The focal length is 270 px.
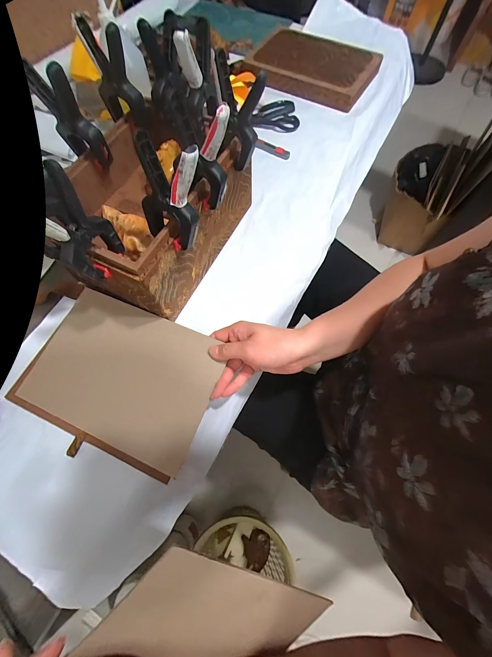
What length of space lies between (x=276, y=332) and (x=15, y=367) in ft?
1.220

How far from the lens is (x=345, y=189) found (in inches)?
21.61

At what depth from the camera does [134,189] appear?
0.407 metres

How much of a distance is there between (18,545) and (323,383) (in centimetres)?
44.3

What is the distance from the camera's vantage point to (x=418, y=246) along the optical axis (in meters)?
1.209

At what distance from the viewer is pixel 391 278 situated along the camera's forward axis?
1.207 ft

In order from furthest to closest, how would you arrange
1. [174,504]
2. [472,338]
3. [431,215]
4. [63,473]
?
[431,215], [174,504], [63,473], [472,338]

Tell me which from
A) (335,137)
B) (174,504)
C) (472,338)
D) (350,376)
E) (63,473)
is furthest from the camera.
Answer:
(335,137)

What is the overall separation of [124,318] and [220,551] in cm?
89.1

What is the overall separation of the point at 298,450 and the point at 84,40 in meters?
0.639

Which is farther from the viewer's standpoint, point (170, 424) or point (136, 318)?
point (136, 318)

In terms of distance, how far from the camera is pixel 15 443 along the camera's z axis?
34.1 centimetres

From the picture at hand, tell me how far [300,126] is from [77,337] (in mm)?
595

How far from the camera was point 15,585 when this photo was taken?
29.2 cm

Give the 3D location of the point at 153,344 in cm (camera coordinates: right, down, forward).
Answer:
(-12.6, 2.2, 36.5)

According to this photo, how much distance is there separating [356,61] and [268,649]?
0.982 m

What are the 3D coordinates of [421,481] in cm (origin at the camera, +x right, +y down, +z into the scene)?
(12.6, 11.0, 19.2)

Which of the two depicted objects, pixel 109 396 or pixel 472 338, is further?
pixel 109 396

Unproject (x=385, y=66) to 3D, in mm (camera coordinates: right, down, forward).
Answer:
(313, -585, 598)

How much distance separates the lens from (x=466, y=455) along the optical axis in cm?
17.1

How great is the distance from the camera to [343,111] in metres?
0.588

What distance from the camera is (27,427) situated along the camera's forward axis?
348mm

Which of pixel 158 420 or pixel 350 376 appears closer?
pixel 158 420
